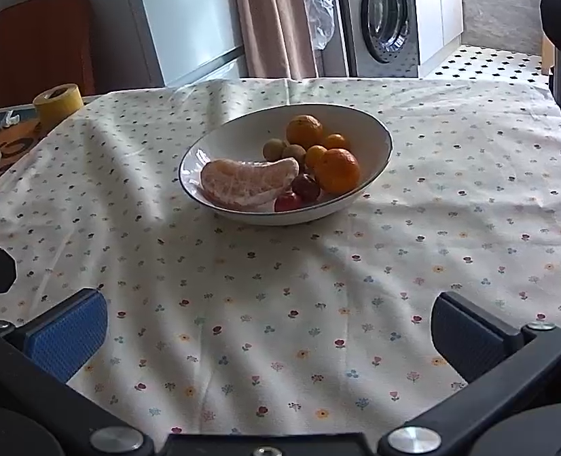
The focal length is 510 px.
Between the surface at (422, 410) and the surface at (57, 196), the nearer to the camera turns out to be the surface at (422, 410).
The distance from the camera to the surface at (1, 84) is 127.4 cm.
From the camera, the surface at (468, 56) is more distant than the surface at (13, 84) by 130.4 cm.
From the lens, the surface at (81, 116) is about 71.9 cm away.
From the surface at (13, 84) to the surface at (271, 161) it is 111.5 cm.
